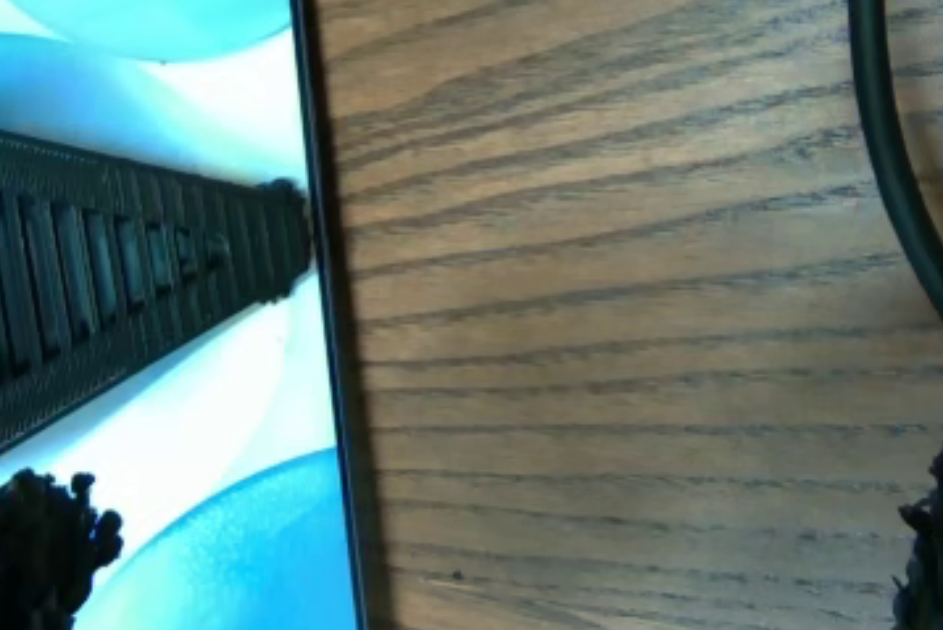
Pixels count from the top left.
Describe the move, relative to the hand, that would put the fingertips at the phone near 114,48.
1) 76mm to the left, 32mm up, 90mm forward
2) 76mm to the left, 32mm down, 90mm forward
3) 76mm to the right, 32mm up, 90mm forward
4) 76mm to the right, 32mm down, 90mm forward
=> 1
